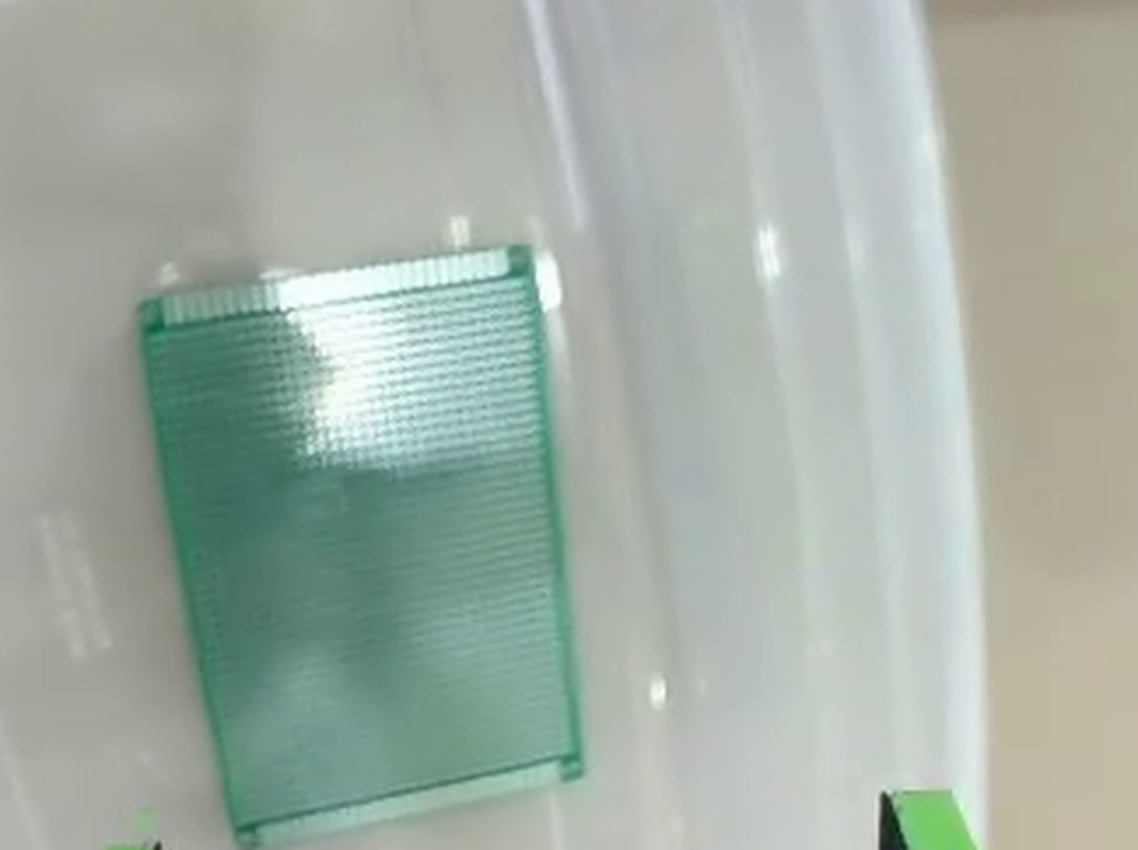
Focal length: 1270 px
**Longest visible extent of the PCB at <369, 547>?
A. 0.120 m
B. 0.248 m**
A.

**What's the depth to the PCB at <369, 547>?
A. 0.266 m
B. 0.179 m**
A.

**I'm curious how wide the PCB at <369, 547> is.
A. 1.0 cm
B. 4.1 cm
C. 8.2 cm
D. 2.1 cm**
C.

